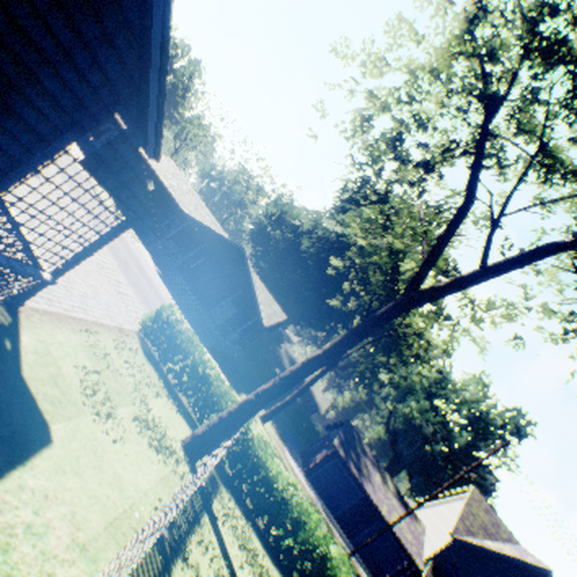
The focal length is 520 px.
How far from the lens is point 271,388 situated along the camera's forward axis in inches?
674

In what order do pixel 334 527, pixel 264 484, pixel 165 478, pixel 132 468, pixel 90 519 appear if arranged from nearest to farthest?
pixel 90 519 → pixel 132 468 → pixel 165 478 → pixel 264 484 → pixel 334 527

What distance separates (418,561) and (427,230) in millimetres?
34847

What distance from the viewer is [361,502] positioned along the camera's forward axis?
150 feet

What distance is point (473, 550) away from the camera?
4527 cm

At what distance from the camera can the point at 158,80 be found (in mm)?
6562

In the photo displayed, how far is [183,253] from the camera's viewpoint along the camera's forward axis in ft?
159

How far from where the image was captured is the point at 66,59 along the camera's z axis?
5.84 meters

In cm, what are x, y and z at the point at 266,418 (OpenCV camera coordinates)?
(-198, 961, 4109)

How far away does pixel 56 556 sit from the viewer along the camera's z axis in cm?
745

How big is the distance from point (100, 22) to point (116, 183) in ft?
9.86

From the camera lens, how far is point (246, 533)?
17845 millimetres

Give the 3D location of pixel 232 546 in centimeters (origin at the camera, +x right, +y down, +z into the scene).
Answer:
(-173, 721, 1554)

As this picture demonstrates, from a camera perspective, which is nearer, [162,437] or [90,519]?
[90,519]

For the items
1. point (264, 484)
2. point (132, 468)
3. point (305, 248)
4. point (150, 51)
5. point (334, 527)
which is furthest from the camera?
point (305, 248)

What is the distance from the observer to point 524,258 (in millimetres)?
16553

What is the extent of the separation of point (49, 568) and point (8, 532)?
84 cm

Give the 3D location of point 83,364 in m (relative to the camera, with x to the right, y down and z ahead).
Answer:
(-5.28, 1.92, 12.97)

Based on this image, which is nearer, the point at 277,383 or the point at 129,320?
the point at 277,383

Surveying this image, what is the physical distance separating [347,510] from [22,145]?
44261 millimetres

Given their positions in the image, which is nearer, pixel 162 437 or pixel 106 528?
pixel 106 528

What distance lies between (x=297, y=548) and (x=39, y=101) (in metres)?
18.9

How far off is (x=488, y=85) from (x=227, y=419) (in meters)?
13.6
